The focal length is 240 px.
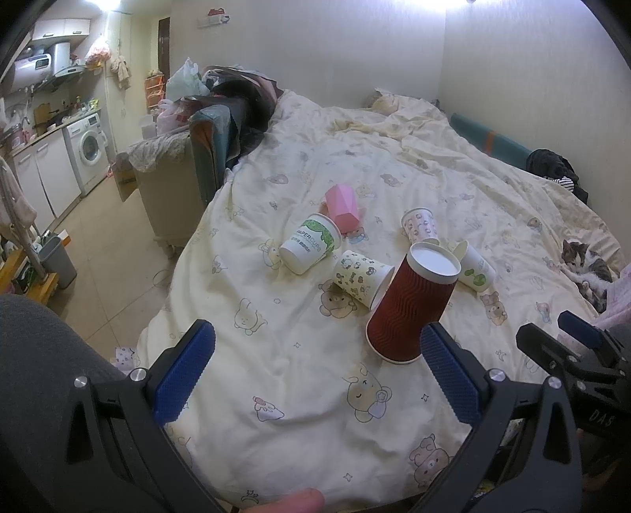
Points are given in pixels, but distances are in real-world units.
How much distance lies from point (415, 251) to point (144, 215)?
170.9 cm

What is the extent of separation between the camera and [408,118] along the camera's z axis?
1229 millimetres

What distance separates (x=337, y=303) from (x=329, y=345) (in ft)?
0.243

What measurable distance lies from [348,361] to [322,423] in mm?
80

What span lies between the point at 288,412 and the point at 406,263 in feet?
0.602

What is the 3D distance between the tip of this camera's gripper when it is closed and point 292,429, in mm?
136

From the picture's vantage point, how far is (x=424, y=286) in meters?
0.214

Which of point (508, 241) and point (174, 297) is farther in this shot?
point (508, 241)

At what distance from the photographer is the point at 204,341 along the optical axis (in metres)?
0.095

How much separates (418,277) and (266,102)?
1.246 m

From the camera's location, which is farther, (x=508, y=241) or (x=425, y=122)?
(x=425, y=122)

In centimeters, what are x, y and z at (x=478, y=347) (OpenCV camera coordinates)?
(23.6, 13.7, 27.9)

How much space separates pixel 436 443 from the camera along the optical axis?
0.182 metres

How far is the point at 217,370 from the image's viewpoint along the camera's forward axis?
8.21 inches

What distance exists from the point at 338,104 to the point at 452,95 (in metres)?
0.911

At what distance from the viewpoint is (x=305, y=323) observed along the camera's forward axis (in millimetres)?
309

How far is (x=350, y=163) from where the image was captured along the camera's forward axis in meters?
0.732

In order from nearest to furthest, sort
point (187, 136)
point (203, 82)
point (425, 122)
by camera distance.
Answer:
point (187, 136), point (203, 82), point (425, 122)

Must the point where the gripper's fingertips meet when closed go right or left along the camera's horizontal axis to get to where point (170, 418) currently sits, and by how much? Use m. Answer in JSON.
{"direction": "left", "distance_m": 0.050}

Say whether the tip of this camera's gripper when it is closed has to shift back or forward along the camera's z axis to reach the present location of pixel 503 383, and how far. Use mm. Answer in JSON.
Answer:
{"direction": "back", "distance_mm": 77}

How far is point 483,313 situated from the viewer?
1.093 feet

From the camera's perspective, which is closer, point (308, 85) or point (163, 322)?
point (163, 322)

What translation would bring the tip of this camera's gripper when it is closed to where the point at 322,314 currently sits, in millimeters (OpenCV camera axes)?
(7, 48, 191)

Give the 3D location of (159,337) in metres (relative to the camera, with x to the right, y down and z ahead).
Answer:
(-0.199, 0.106, 0.246)

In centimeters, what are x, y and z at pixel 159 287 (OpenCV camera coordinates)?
(-72.3, 15.7, 93.7)

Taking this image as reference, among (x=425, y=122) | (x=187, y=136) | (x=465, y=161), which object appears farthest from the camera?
(x=425, y=122)

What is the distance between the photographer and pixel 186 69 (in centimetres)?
81.6
